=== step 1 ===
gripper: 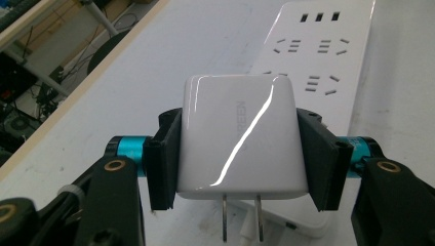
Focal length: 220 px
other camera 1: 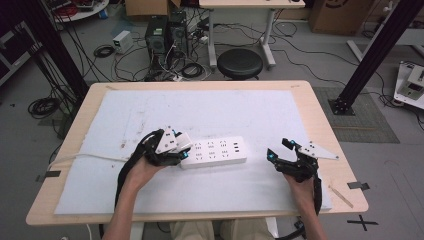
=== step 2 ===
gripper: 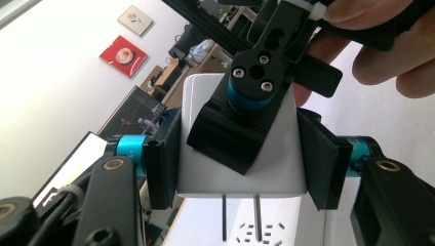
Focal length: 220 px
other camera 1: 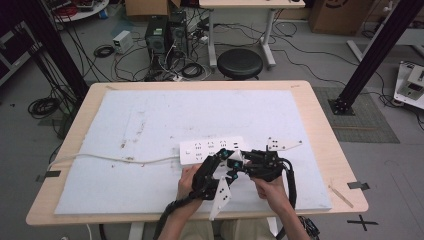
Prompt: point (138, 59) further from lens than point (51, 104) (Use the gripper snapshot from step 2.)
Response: Yes

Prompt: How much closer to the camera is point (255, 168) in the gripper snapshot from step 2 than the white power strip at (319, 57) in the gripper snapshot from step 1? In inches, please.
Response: 3.9 in

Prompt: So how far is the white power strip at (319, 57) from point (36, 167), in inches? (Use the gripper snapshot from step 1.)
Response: 14.1 in

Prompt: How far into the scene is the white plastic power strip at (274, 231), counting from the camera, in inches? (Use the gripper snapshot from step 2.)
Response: 7.1 in

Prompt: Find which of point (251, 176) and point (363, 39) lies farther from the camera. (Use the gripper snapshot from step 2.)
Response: Point (363, 39)

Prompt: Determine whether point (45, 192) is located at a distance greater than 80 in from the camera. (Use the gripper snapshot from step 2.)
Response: No

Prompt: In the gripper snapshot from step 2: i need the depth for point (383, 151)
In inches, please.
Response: 6.9 in

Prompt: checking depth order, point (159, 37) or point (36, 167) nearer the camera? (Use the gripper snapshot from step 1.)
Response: Point (36, 167)

